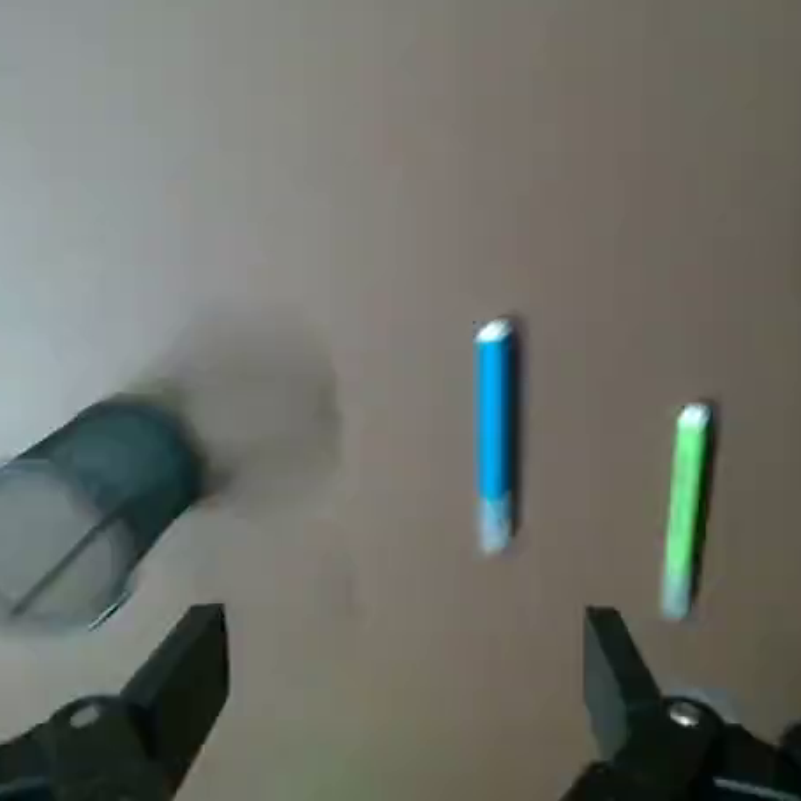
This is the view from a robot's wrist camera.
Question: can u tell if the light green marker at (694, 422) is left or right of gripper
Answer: From the hand's current position, the light green marker at (694, 422) is to the right.

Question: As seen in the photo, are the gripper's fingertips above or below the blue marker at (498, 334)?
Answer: In the photo, the gripper's fingertips are below the blue marker at (498, 334).

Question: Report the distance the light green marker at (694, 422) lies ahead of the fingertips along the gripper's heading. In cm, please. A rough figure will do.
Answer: Along where the gripper points, the separation between its tips and the light green marker at (694, 422) is 21 cm.

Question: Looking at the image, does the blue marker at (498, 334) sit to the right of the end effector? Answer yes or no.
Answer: yes

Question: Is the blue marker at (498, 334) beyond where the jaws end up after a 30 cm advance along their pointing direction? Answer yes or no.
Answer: no

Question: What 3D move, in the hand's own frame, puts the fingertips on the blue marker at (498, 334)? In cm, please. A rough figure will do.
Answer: Using the gripper's own axes, the move from the fingertips to the blue marker at (498, 334) is 3 cm to the right, 6 cm up and 20 cm forward.

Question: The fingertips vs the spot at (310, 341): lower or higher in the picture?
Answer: The fingertips are lower in the picture.

